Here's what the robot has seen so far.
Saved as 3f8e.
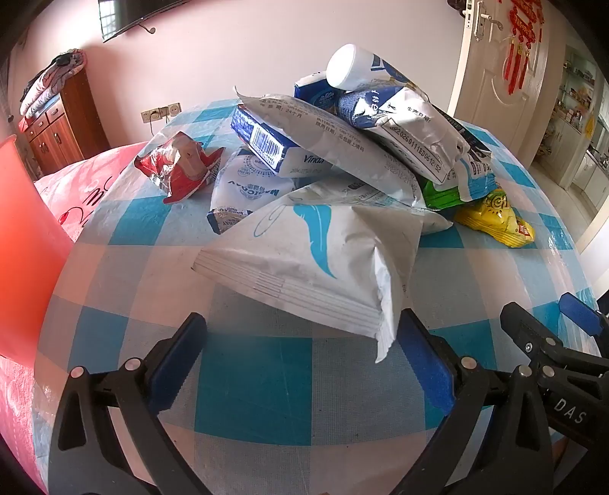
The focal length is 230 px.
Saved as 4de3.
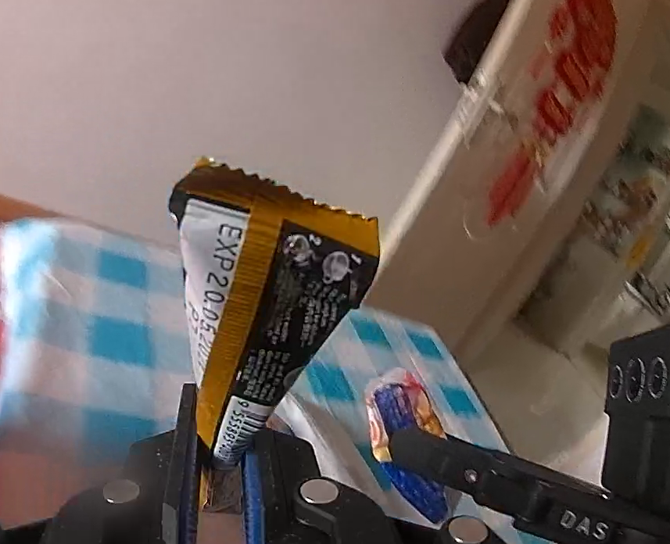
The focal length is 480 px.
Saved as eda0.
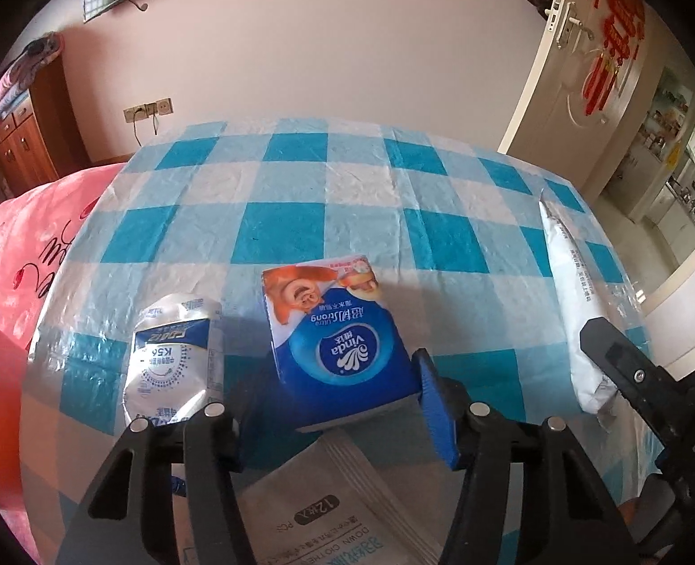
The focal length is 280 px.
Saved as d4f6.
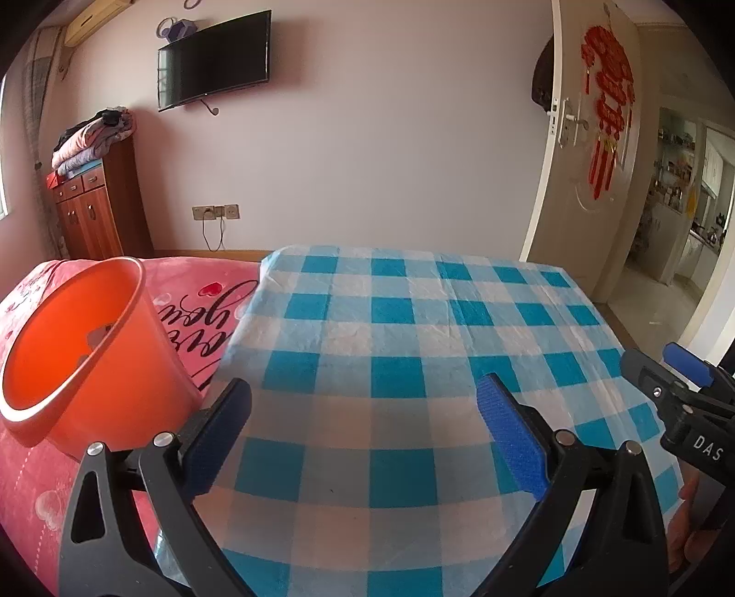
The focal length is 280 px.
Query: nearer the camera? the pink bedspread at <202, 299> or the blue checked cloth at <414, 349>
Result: The blue checked cloth.
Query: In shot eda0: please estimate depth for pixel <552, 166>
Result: 0.888 meters.
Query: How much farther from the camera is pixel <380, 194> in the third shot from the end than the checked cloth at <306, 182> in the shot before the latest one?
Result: 1.559 meters.
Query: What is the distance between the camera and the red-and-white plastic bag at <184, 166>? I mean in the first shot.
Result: 0.156 meters.
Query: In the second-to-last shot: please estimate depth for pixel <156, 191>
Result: 0.184 meters.
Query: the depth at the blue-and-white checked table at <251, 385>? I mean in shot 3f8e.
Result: 0.095 meters.
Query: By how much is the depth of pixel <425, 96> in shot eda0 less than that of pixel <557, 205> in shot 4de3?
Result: 0.810 meters.
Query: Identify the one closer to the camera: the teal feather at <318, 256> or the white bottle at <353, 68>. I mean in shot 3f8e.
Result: The teal feather.
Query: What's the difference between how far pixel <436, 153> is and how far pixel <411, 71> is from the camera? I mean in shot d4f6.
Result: 0.243 meters.
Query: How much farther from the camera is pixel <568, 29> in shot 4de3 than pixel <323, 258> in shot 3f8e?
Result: 1.141 meters.
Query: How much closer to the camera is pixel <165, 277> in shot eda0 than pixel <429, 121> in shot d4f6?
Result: 1.007 meters.
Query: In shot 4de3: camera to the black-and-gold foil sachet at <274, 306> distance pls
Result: 0.080 meters.
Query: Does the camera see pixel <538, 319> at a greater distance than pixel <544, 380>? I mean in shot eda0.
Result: Yes.
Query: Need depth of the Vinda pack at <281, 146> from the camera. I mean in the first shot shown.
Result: 0.128 meters.
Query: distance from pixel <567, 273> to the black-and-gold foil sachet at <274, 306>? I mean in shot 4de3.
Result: 4.231 meters.
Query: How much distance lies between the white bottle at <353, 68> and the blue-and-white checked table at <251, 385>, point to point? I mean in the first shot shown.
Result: 0.186 meters.
